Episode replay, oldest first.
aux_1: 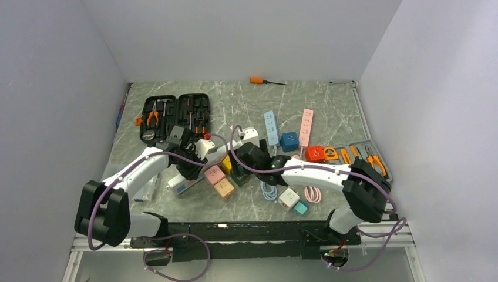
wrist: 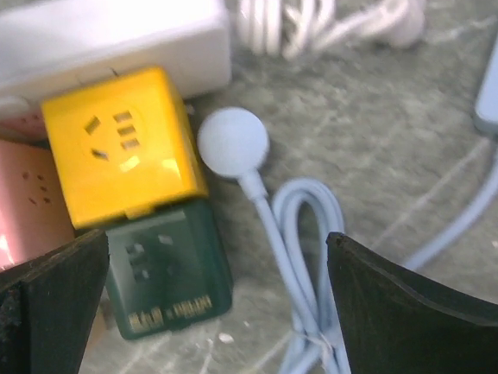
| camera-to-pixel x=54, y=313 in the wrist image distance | 10.0 cm |
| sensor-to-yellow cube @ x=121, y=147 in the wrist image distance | 16.0 cm |
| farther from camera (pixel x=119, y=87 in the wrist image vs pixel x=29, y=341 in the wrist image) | pixel x=119, y=87 in the wrist image |
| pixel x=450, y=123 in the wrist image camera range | 23.1 cm |
